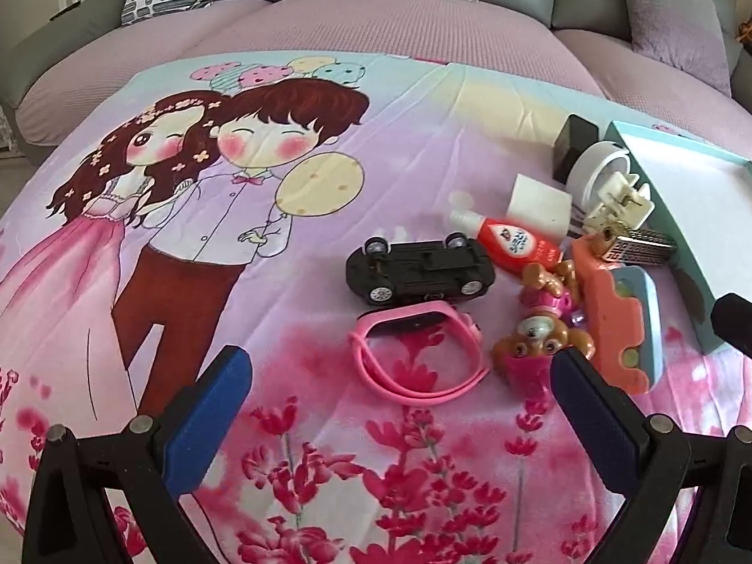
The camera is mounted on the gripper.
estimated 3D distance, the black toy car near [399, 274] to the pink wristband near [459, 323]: 38 mm
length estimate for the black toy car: 75 mm
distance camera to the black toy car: 172 mm
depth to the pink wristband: 164 mm
